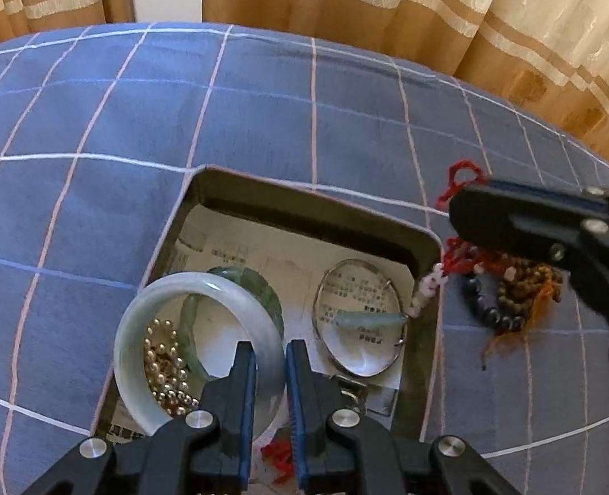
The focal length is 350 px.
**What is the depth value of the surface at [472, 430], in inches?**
Estimated at 7.5 inches.

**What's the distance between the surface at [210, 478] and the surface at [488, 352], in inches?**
My estimate is 8.7 inches.

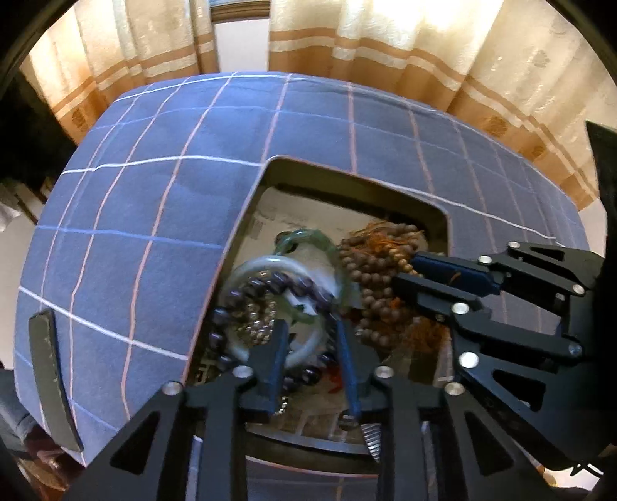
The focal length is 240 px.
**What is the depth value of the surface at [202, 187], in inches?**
Estimated at 7.7 inches.

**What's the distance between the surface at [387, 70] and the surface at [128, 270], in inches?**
My estimate is 27.7 inches.

